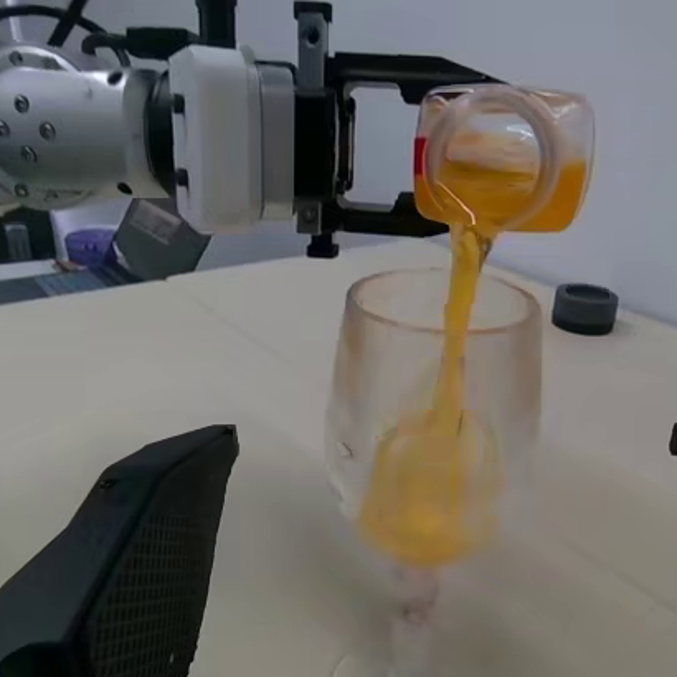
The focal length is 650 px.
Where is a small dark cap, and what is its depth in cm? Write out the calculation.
Position in the image: (583, 304)
Endpoints: (554, 305), (616, 314)
Apparent size = sqrt((616 - 554)^2 + (314 - 305)^2) = 63 px
Real size: about 6.2 cm
Distance from the camera = focal length * real size / apparent size = 650 * 6.2 / 63 = 64.0 cm
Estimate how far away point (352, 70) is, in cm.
22.8
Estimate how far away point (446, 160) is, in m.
0.20
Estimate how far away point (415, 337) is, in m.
0.19
